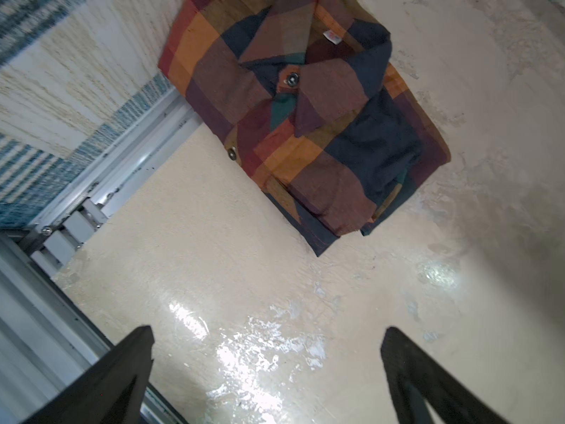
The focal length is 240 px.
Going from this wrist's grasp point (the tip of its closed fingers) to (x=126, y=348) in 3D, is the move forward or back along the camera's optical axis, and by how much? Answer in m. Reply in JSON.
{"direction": "back", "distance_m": 0.020}

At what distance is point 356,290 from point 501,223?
208 mm

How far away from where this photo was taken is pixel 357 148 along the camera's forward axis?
0.816ft

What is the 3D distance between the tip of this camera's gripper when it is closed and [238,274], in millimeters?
184

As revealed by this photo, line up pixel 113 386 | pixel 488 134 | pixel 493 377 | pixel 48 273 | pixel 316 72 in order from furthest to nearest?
pixel 488 134
pixel 493 377
pixel 48 273
pixel 316 72
pixel 113 386

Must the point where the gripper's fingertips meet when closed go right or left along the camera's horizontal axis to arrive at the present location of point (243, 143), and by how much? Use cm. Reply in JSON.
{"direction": "left", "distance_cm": 3.5}

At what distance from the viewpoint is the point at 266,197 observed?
0.284 m

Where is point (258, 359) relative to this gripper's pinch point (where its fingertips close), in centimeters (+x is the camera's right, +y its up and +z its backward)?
(-2.1, -10.6, -17.3)

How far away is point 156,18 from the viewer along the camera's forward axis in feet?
0.781

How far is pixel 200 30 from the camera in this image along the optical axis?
0.245 m

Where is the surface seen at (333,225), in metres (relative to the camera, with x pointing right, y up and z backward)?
(0.050, -0.013, -0.241)

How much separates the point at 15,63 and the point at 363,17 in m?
0.339

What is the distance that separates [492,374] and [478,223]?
0.167m

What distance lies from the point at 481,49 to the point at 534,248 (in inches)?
10.12

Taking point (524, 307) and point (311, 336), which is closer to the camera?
point (311, 336)

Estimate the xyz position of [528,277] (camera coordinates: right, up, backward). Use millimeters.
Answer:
(305, -76, -319)

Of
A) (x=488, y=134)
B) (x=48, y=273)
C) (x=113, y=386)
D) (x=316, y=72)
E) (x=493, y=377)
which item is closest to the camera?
(x=113, y=386)

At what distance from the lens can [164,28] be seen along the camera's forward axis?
25.4 cm

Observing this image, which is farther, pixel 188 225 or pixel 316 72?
pixel 188 225

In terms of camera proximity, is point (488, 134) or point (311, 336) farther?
point (488, 134)

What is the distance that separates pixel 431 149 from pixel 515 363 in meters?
0.260

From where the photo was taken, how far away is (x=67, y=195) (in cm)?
28.5

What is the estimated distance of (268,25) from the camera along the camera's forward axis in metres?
0.246

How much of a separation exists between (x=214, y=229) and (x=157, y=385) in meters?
0.167

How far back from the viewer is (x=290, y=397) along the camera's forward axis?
0.270 meters

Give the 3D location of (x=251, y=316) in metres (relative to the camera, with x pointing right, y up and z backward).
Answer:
(-0.036, -0.111, -0.271)

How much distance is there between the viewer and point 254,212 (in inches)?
11.05
